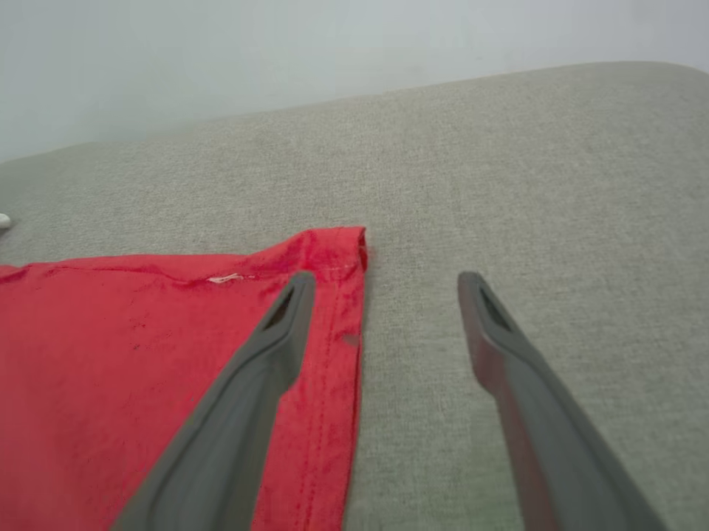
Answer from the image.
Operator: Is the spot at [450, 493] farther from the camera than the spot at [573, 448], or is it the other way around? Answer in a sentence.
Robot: The spot at [450, 493] sits farther back.
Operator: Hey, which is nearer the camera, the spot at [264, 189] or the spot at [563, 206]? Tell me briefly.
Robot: the spot at [563, 206]
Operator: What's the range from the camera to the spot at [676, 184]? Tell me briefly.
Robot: Roughly 0.192 m.
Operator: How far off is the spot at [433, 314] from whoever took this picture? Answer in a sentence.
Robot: That's 0.169 m.
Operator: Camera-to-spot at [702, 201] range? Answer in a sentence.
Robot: It's about 0.181 m away.
